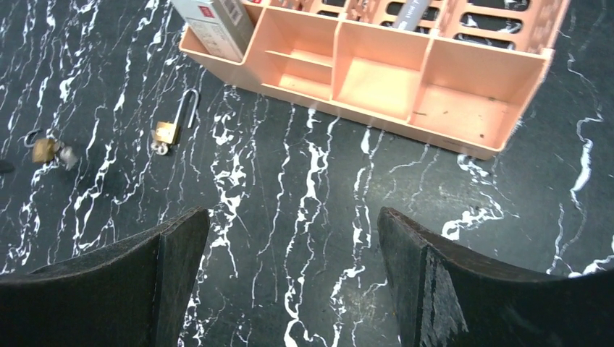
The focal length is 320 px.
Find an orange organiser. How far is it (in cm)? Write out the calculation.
Position in the image: (442, 90)
Endpoints: (221, 79), (542, 79)
Size in the image = 542 - 221 = 321 px
Real size: about 32.1 cm
Distance = focal length * real size / size in the image = 320 * 32.1 / 321 = 32.0 cm
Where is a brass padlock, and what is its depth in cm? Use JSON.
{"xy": [167, 129], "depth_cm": 41.7}
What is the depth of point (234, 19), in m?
0.300
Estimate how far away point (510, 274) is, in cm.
6.5
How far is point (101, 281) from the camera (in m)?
0.073
